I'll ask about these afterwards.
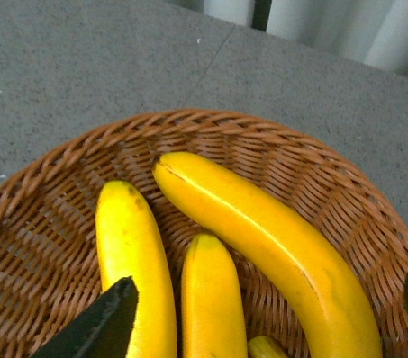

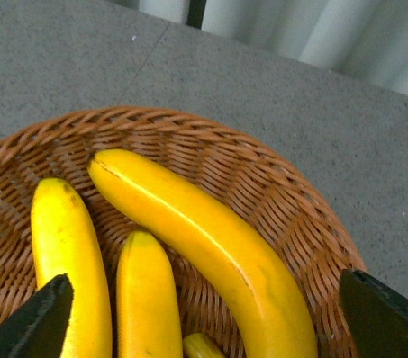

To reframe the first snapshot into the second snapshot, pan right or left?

Right

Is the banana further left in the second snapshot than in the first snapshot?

Yes

